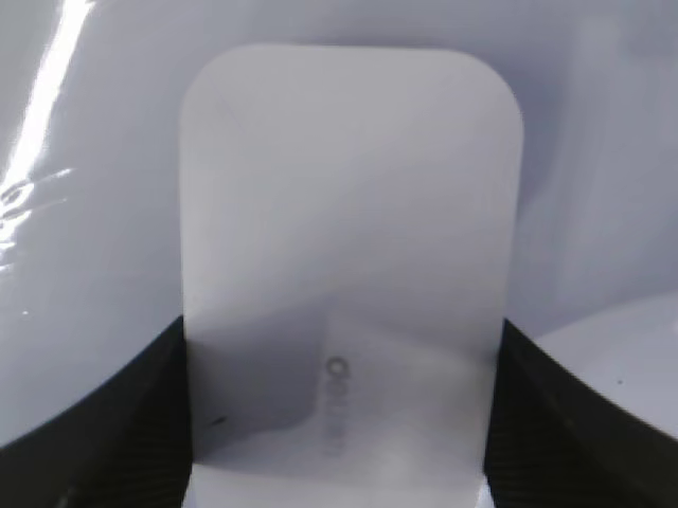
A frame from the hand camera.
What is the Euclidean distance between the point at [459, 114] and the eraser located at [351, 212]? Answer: about 2.5 cm
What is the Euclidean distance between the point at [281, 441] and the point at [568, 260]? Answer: about 9.5 cm
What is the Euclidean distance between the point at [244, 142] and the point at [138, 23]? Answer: about 7.0 cm
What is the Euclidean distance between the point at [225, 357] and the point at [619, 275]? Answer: about 11.3 cm
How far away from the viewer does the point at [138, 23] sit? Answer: about 13.7 cm
